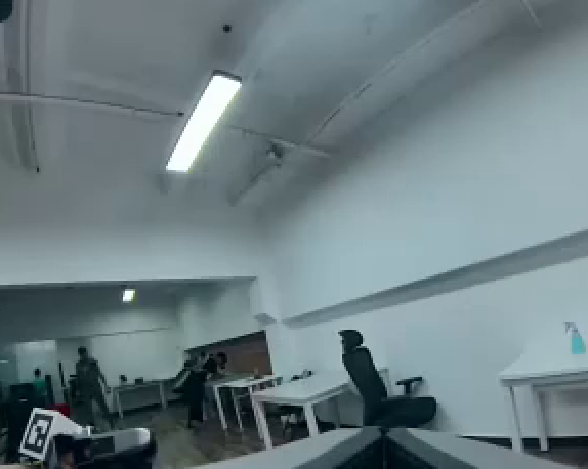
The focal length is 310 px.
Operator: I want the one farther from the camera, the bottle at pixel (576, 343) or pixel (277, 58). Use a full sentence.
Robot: Given the bottle at pixel (576, 343) and pixel (277, 58), the farther one from the lens is pixel (277, 58).
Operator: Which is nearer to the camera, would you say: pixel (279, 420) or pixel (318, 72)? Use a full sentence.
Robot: Comparing pixel (279, 420) and pixel (318, 72), the smaller distance from the camera belongs to pixel (318, 72).
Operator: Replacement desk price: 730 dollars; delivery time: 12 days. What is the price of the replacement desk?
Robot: 730 dollars
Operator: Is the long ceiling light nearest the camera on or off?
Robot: On
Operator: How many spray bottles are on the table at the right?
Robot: One
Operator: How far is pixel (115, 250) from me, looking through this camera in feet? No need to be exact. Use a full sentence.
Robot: Pixel (115, 250) has a depth from the camera of 11 feet.
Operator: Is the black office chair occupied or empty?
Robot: Empty
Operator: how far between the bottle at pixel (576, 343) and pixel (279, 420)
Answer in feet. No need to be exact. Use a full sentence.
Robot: The distance separating the bottle at pixel (576, 343) and pixel (279, 420) is roughly 13 feet.
